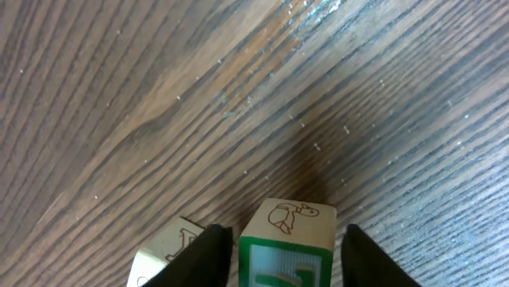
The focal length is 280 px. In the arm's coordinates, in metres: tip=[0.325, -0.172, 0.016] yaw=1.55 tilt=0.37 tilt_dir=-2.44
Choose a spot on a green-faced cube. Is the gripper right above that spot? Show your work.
Green-faced cube: pixel (285, 265)
Where the gripper would land: (274, 240)
Gap right in the picture ≈ 0.006 m
Gap up in the picture ≈ -0.004 m
Picture right, in the arm's axes = (cos(yaw), sin(yaw)) = (cos(1.55), sin(1.55)) = (0.021, 1.000)
Picture up, in the arm's axes = (-sin(yaw), cos(yaw)) = (-1.000, 0.021)
Move = gap right × picture right + gap up × picture up = 0.006 × (0.021, 1.000) + (-0.004) × (-1.000, 0.021) = (0.004, 0.006) m
New position = tip + move = (0.325, -0.172) + (0.004, 0.006) = (0.329, -0.166) m
Length of the move = √(0.004² + 0.006²) = 0.007 m
Lined up (within 0.02 m)? 0.007 < 0.02, so yes
